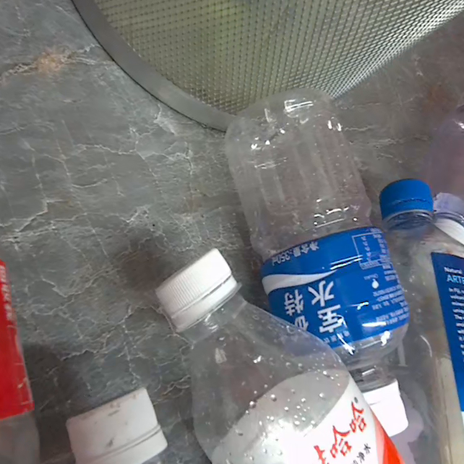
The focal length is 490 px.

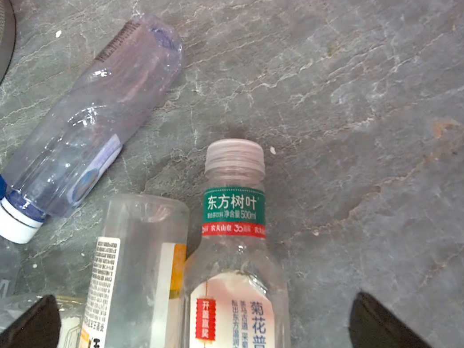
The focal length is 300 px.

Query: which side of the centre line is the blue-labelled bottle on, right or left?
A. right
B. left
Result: B
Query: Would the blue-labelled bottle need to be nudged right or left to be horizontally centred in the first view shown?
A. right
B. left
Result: B
